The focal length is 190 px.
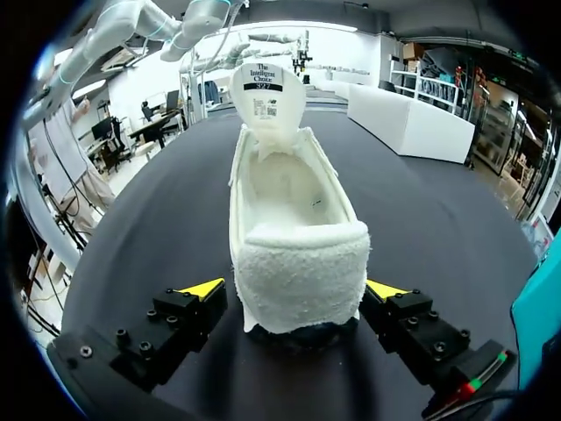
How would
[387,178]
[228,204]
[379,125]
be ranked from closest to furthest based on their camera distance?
[228,204], [387,178], [379,125]

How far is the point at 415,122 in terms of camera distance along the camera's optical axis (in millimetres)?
308

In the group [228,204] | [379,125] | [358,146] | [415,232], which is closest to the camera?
[415,232]

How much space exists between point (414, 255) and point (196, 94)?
7.211ft

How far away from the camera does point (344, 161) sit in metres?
0.330

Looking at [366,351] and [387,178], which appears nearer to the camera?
[366,351]

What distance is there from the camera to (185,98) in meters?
1.370

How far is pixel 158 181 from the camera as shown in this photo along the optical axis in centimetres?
30.6

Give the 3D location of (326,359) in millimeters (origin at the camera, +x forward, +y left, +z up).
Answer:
(107, -25, -109)

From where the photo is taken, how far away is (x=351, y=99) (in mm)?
562

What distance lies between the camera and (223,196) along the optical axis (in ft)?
0.834

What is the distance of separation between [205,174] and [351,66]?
4.561 meters

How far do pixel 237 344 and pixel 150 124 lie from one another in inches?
75.05

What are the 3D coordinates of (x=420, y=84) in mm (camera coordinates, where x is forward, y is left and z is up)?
(2285, -2516, 2608)

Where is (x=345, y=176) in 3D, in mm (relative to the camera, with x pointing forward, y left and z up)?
(291, -86, 65)

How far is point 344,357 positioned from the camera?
107 millimetres

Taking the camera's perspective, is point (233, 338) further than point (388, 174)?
No

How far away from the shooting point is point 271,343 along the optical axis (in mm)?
118

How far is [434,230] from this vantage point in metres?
0.198

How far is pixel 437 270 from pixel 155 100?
5.604 metres

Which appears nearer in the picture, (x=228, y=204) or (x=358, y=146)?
(x=228, y=204)

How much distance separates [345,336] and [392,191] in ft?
0.743

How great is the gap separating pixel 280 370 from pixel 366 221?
0.186 meters
